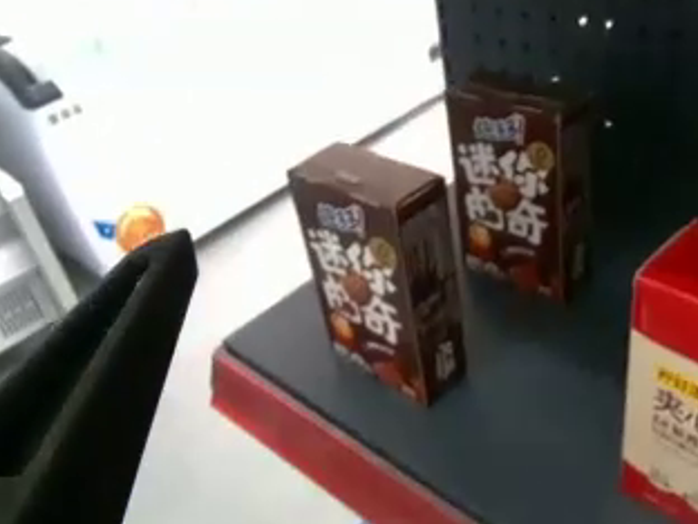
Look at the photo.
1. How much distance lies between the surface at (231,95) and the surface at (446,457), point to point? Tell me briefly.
As the crow flies, the surface at (231,95) to the surface at (446,457) is 207.6cm.
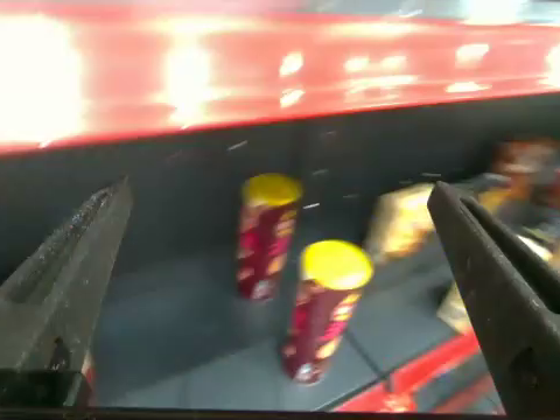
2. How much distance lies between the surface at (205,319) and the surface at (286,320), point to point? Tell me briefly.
As the crow flies, the surface at (205,319) to the surface at (286,320) is 12.7cm.
